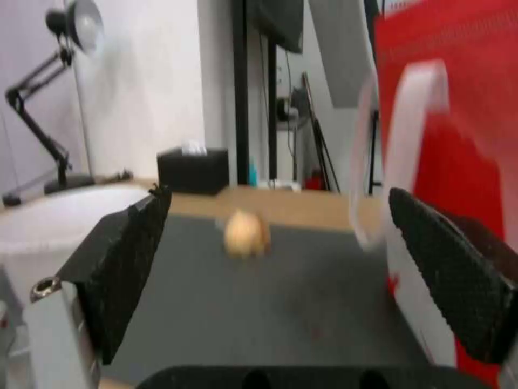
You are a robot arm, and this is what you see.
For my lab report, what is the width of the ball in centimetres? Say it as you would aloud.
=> nine centimetres
